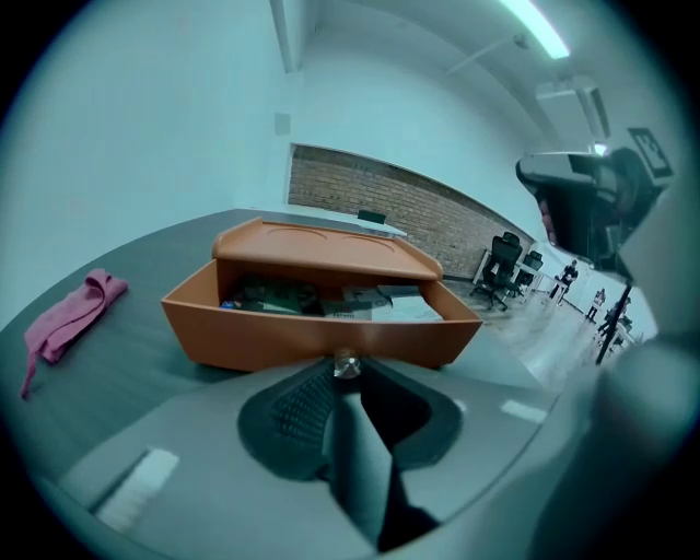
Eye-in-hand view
1. How far away from the viewer does point x=383, y=230 sit?
Options: 202.0cm | 648.2cm | 361.9cm | 112.8cm
112.8cm
2. How far away from the viewer does point x=292, y=147 sit?
Options: 137.1cm | 94.9cm
137.1cm
3. How far away from the viewer does point x=272, y=195 sit?
Options: 77.1cm | 141.2cm | 23.0cm | 42.1cm
141.2cm
4. How far away from the viewer does point x=346, y=335 sit?
Options: 5.8cm | 10.6cm | 3.2cm | 1.7cm
10.6cm
5. How far away from the viewer does point x=218, y=240 sit?
Options: 30.8cm | 12.2cm | 7.7cm | 19.4cm
12.2cm
6. How far away from the viewer does point x=306, y=325 sit?
Options: 5.0cm | 1.2cm | 10.1cm | 2.5cm
10.1cm
